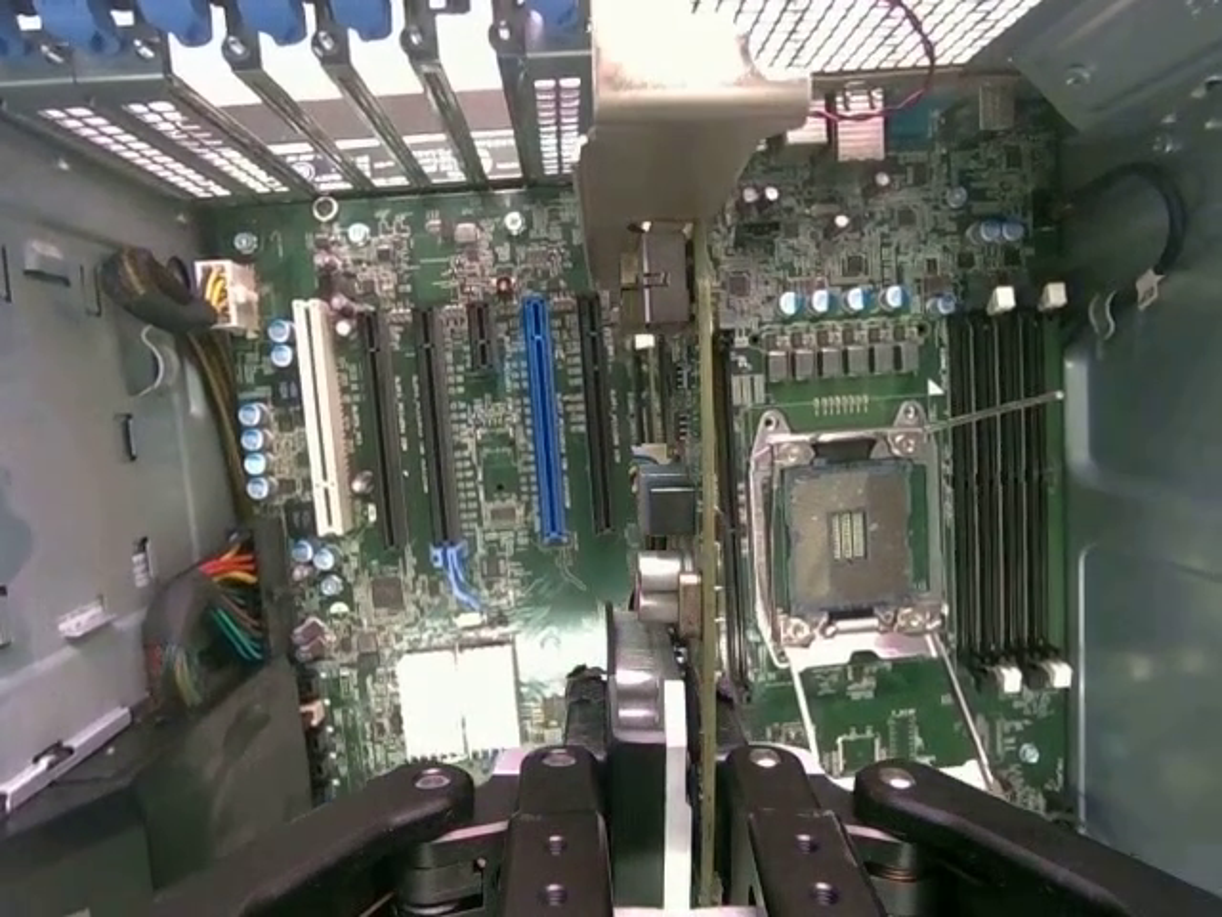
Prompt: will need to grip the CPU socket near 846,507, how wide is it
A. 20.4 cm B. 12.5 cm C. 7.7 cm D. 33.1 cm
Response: C

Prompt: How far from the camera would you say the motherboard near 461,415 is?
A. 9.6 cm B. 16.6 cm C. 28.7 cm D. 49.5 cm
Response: C

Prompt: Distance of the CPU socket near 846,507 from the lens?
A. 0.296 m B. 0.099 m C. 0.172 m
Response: A

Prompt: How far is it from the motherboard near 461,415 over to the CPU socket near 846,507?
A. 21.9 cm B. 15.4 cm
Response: B

